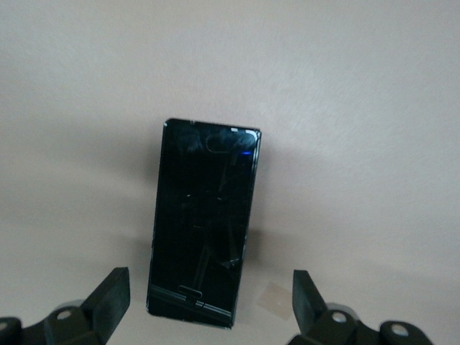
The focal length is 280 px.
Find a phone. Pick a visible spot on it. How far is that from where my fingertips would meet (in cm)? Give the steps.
Where the fingertips would meet: at (213, 274), depth ≈ 16.4 cm
Phone: at (208, 161), depth ≈ 17.8 cm
Ahead = object depth − fingertip depth = 17.8 − 16.4 = 1.4 cm
Right of the fingertips ≈ -0.4 cm
Down from the fingertips ≈ -6.8 cm
Straight-line distance = √(ahead² + right² + down²) = √(1.4² + (-0.4)² + (-6.8)²) = 7.0 cm
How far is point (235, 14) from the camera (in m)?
0.198
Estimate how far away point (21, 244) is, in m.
0.234
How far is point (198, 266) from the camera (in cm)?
18.7
